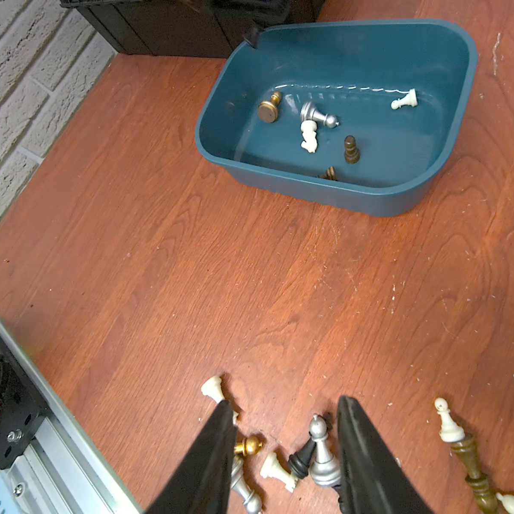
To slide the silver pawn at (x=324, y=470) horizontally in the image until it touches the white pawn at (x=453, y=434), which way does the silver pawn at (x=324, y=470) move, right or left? Right.
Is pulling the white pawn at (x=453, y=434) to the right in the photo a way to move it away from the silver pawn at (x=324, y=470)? Yes.
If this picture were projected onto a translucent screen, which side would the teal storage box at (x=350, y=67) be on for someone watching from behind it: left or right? Left.
